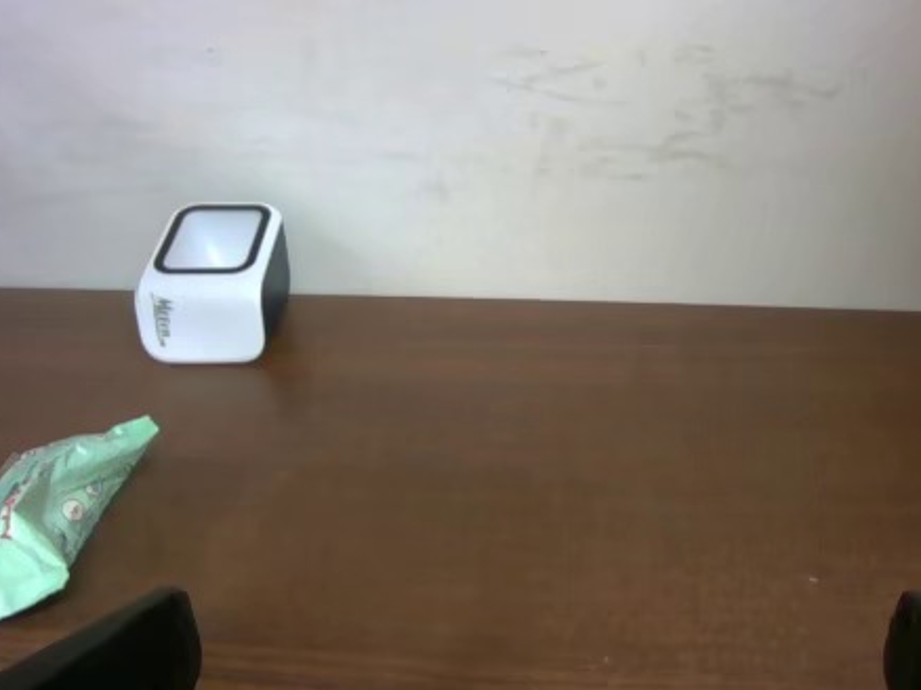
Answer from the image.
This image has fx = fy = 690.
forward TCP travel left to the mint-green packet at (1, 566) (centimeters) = 16
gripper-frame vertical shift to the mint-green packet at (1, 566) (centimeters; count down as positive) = 12
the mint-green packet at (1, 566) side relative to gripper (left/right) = left
